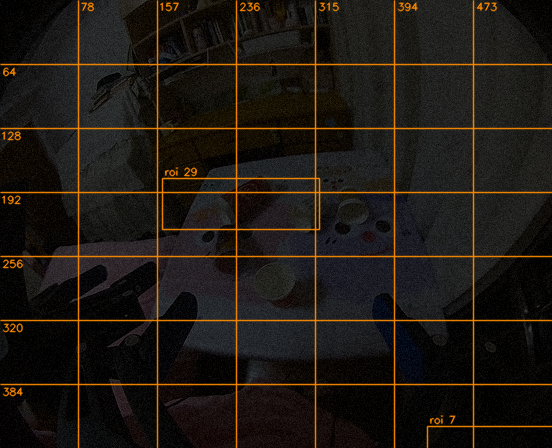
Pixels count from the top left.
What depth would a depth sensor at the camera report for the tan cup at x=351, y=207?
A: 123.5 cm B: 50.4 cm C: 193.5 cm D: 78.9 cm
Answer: B: 50.4 cm
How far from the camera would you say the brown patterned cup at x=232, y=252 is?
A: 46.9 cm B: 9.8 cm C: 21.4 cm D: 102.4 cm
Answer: A: 46.9 cm
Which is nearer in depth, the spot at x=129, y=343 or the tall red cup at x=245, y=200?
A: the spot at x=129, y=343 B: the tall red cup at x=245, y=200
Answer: A: the spot at x=129, y=343
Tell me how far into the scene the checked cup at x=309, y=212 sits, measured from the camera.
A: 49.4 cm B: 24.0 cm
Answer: A: 49.4 cm
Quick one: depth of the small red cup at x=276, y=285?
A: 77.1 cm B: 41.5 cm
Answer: B: 41.5 cm
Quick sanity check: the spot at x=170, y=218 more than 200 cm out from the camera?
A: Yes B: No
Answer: B: No
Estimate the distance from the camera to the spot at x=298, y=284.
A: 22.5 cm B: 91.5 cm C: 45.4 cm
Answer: C: 45.4 cm
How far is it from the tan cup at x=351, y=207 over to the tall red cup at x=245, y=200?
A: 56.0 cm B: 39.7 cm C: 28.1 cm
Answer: C: 28.1 cm
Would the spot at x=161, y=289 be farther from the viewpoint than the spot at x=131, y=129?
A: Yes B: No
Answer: B: No
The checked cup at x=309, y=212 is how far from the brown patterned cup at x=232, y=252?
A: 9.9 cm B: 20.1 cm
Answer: B: 20.1 cm
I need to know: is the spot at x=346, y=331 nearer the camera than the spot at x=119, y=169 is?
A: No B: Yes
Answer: B: Yes
